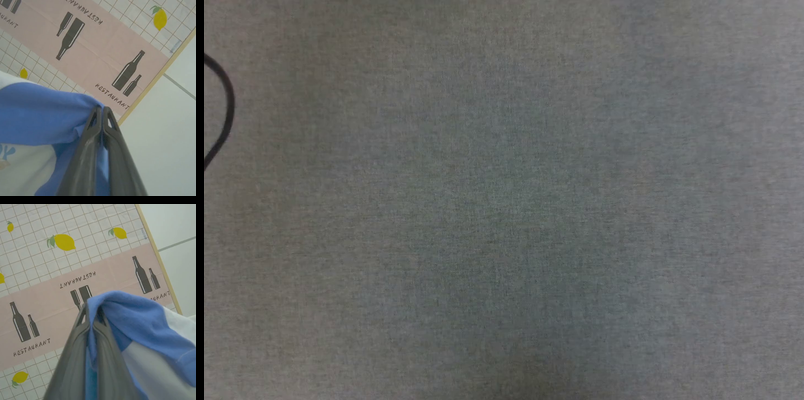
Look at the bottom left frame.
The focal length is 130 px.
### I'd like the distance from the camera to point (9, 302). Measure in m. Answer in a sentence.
Along the camera's viewing axis, point (9, 302) is 0.548 metres out.

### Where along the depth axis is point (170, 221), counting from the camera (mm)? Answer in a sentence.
The estimated depth of point (170, 221) from the camera is 835 millimetres.

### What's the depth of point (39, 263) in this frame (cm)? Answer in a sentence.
Point (39, 263) has a depth from the camera of 56.4 centimetres.

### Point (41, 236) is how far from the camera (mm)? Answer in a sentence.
From where the picture was taken, point (41, 236) is about 562 millimetres away.

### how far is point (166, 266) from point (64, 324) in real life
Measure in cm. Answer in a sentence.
The distance from point (64, 324) to point (166, 266) is 68.3 centimetres.

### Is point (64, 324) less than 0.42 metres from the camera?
No.

